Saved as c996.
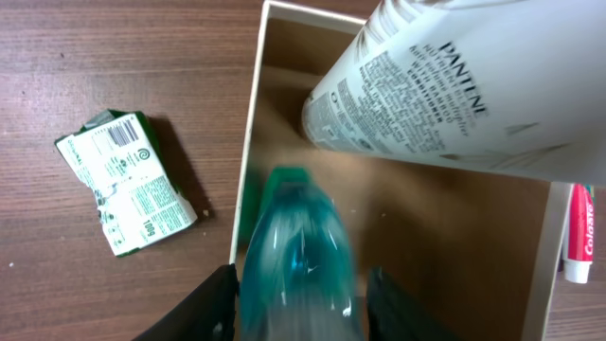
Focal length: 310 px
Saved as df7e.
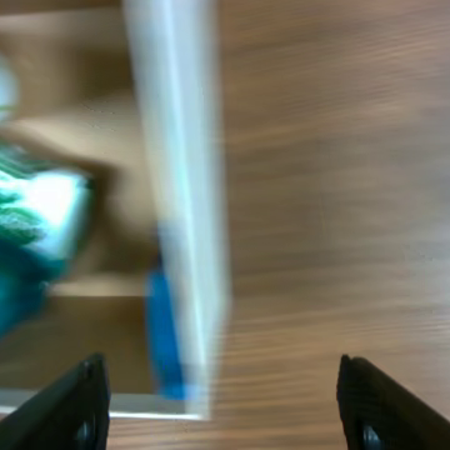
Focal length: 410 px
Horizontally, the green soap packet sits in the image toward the left.
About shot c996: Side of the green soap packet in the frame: left.
